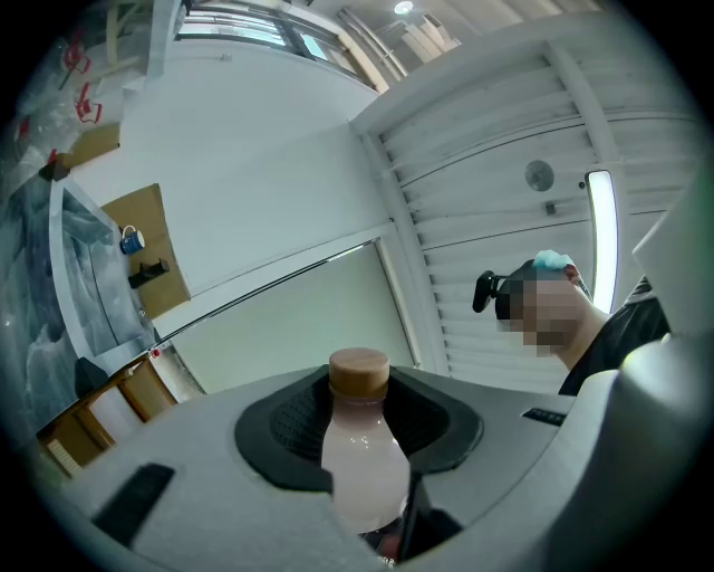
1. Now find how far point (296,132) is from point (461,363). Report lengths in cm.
About 314.6cm.
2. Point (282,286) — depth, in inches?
That's 42.5in.
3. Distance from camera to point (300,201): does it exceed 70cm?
Yes.
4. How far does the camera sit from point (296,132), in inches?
About 39.0in.
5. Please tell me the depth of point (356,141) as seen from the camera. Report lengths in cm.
It's about 145.6cm away.
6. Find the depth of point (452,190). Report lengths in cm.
Somewhere near 136.1cm.
